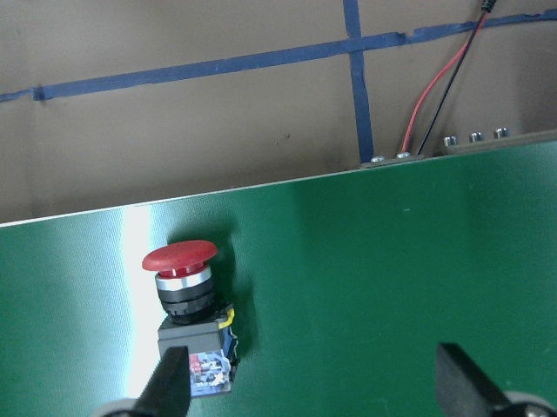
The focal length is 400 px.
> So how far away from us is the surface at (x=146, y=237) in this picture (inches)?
9.2
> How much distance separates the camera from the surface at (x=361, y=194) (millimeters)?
225
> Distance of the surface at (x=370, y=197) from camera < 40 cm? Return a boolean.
True
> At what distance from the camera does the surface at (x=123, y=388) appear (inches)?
9.5
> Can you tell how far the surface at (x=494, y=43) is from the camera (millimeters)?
280
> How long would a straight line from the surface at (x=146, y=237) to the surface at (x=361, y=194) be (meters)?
0.125
